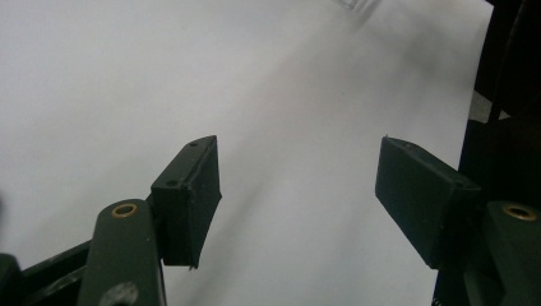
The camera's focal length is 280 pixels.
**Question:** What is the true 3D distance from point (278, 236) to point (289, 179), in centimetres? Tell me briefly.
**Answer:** Straight line: 3.8 centimetres.

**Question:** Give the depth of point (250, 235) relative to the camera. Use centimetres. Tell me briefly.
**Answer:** Somewhere near 15.6 centimetres.

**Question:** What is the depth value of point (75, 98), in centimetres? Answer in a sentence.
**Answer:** I'd say 16.6 centimetres.

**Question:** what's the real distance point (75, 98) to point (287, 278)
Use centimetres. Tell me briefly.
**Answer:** 16.3 centimetres

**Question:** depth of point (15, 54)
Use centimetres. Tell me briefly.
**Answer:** Approximately 17.0 centimetres.

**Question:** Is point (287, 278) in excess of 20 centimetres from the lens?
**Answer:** Nope

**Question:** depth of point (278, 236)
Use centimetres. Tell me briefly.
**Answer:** Close to 16.1 centimetres.

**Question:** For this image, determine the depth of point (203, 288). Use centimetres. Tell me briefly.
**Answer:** 13.7 centimetres or so.

